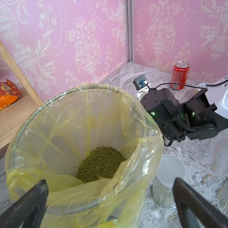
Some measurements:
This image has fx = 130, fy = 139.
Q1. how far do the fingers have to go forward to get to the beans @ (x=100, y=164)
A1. Approx. 24.1 cm.

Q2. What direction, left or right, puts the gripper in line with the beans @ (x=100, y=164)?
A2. Going by the photo, left.

